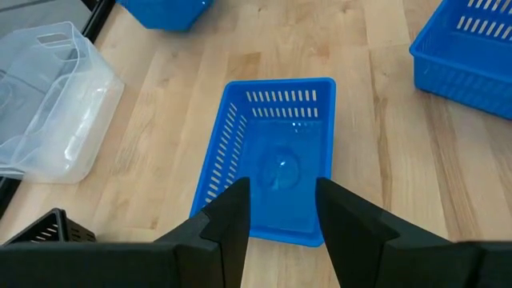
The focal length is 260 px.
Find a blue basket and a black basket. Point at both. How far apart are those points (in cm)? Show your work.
Blue basket: pixel (270, 145), depth ≈ 29.0 cm
Black basket: pixel (54, 228), depth ≈ 26.7 cm
Gap in the image plane ≈ 24.3 cm
Depth gap = 29.0 - 26.7 = 2.3 cm
Total distance = √(gap in the image plane² + depth gap²) = √(24.3² + 2.3²) = 24.4 cm
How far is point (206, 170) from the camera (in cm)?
23.4
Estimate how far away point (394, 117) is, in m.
0.27
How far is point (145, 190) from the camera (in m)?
0.31
